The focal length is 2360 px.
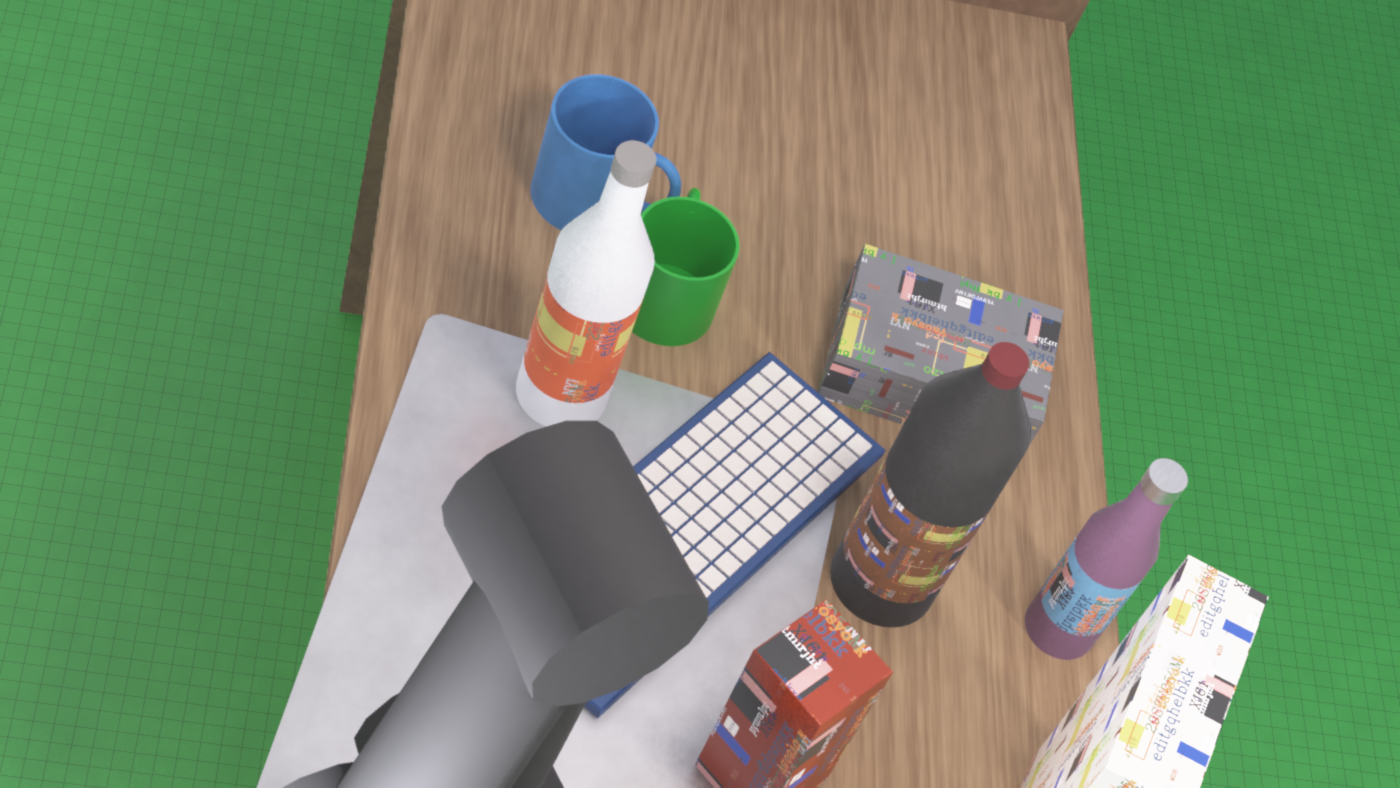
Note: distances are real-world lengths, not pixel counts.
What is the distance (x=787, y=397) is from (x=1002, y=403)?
327mm

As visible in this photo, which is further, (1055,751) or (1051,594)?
(1051,594)

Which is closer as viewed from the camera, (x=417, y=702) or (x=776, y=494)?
(x=417, y=702)

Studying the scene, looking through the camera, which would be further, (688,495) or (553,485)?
(688,495)

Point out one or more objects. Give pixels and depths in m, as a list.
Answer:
- mug [598, 129]: 2.054 m
- box [928, 335]: 1.975 m

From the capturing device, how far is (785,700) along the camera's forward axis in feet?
5.321

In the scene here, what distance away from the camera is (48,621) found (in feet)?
8.007

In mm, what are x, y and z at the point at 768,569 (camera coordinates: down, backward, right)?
(140, -1882, 55)

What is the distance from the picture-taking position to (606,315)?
178.7 cm

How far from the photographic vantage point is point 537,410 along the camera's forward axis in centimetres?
190.1

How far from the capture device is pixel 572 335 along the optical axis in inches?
71.29

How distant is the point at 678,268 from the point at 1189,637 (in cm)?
64.6

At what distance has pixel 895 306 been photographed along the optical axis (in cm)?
198.4

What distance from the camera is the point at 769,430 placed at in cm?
194.2

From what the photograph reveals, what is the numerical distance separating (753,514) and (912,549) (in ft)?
0.516

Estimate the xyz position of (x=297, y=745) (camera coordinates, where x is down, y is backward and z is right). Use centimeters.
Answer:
(25.4, -170.6, -29.1)

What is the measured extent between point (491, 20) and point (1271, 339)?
4.324 feet

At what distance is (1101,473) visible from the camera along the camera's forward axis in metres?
2.017
